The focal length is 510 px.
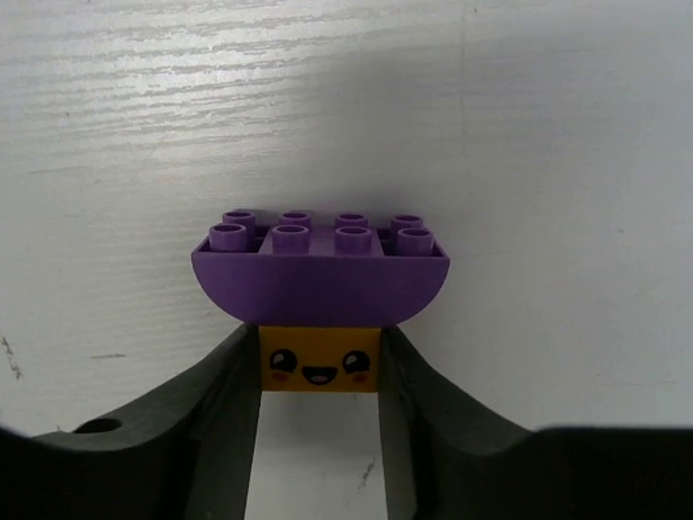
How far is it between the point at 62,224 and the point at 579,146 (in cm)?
15.6

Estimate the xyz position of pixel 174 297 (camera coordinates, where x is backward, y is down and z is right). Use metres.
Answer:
(-0.161, 0.012, -0.054)

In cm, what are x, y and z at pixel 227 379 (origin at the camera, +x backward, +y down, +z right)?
(-10.0, 2.3, -2.3)

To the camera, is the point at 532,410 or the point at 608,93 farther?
the point at 532,410

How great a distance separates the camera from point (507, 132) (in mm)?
150

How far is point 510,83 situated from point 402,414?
0.347ft

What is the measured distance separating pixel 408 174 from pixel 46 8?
107 millimetres

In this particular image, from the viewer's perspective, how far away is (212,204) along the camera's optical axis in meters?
0.153

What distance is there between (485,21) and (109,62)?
0.339ft

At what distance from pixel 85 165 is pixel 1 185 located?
0.026 metres

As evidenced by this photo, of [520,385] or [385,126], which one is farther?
[520,385]

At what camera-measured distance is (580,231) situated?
0.160 m

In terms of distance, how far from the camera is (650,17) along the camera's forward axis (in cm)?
14.3

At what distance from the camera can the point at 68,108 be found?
0.469 ft

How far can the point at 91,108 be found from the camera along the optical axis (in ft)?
0.470

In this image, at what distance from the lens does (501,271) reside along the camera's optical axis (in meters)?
0.163

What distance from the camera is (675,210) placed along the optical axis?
0.523 ft

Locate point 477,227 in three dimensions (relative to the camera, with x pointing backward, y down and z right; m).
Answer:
(-0.158, -0.010, 0.040)

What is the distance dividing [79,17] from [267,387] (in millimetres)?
111

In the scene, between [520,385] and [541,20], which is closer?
[541,20]

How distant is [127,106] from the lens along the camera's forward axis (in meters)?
0.144
